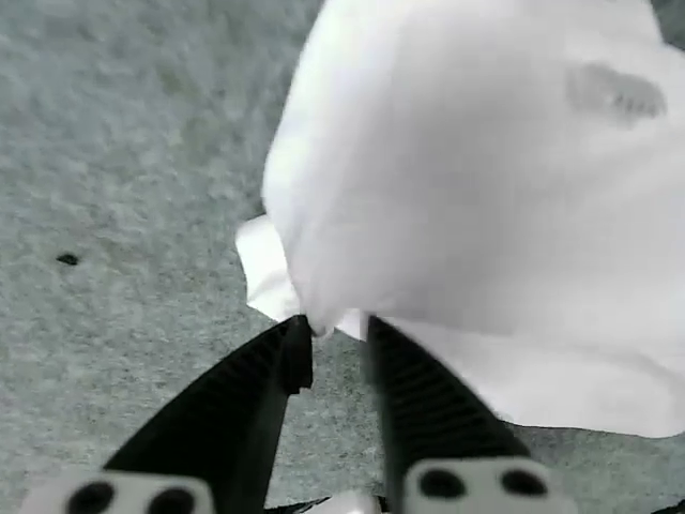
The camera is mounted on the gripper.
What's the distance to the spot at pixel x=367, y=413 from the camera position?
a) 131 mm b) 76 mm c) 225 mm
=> c) 225 mm
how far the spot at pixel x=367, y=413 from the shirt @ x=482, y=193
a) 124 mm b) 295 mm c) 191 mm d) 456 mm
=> a) 124 mm
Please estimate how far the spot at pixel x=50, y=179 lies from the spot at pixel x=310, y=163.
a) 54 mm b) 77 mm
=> b) 77 mm
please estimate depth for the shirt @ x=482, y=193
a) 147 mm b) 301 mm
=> a) 147 mm
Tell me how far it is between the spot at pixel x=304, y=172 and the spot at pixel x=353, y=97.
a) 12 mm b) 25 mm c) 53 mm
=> b) 25 mm
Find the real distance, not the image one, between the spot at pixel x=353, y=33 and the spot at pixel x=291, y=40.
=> 16 mm.
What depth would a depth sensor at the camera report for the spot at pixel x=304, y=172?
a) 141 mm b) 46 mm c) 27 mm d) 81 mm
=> a) 141 mm
